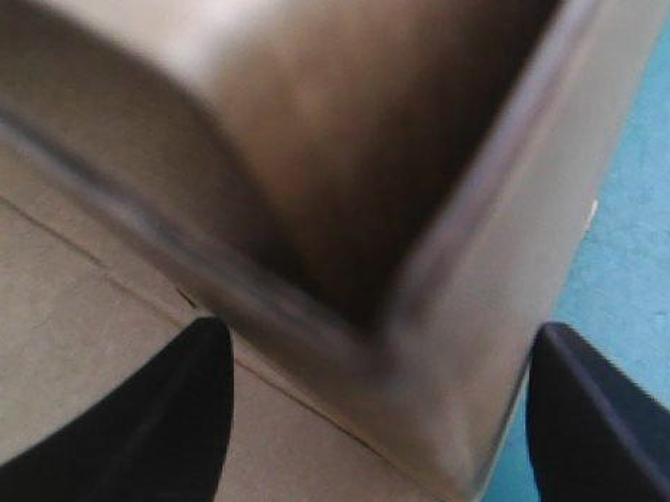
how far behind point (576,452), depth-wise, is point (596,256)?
~110 mm
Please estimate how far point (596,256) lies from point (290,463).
~107 mm
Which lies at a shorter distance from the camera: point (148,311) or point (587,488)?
point (587,488)
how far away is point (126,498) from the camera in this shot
~79 mm
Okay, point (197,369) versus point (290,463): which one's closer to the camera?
point (197,369)
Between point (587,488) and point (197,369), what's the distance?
~55 mm
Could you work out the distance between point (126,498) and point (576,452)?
~58 mm
